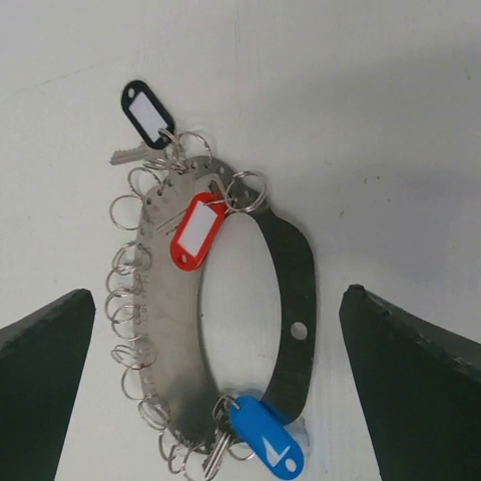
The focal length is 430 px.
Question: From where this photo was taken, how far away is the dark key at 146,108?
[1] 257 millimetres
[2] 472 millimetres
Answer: [1]

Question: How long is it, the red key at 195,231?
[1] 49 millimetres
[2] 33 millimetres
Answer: [1]

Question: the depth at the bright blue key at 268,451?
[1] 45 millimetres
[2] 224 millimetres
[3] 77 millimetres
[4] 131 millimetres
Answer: [2]

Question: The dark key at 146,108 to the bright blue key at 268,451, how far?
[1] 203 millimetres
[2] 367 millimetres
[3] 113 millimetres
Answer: [1]

